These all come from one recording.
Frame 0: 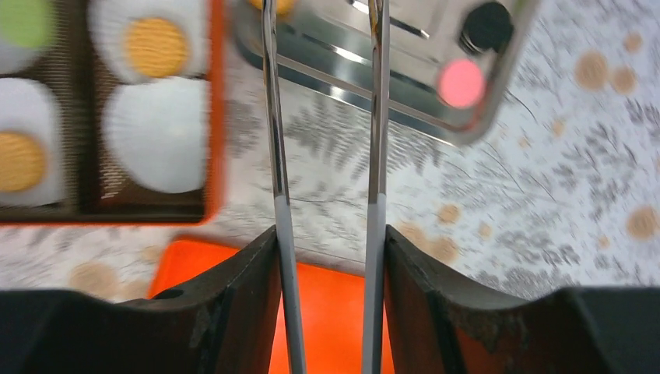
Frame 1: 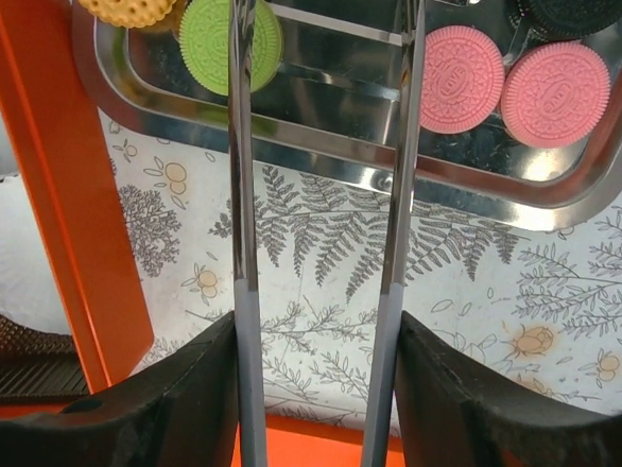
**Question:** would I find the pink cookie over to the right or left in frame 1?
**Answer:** right

